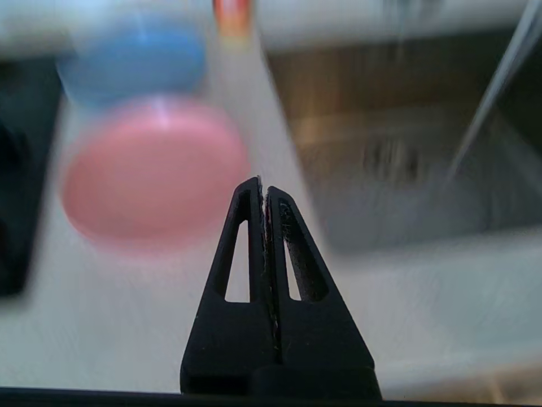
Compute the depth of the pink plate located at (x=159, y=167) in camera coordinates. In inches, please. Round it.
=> 17 in
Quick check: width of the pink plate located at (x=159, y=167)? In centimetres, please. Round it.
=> 20 cm
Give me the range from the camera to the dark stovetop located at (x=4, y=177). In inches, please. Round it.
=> 17 in
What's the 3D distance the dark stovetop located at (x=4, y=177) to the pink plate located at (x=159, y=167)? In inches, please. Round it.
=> 7 in
